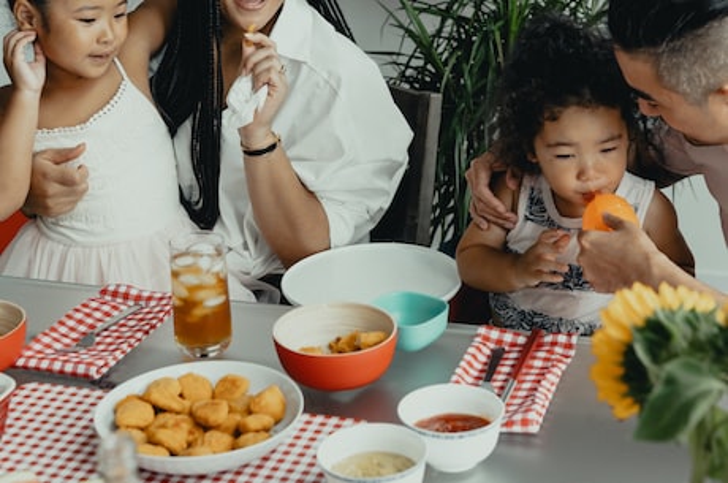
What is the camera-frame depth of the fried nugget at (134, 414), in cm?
115.6
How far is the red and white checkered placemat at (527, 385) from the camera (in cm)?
133.1
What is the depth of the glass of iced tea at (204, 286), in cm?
137.6
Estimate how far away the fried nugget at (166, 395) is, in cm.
119.2
